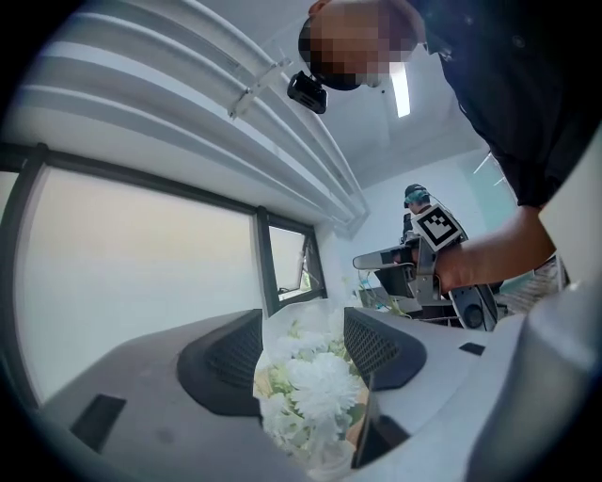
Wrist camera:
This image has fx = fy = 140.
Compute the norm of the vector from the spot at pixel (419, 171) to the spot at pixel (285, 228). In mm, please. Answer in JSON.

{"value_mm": 2546}

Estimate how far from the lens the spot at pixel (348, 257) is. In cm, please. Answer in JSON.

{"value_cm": 214.5}

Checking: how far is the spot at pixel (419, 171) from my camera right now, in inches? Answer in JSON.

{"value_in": 76.6}

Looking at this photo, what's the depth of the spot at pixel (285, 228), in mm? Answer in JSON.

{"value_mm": 1565}

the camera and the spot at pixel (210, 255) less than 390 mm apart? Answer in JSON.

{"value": false}

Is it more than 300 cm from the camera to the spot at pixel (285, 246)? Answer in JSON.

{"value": false}

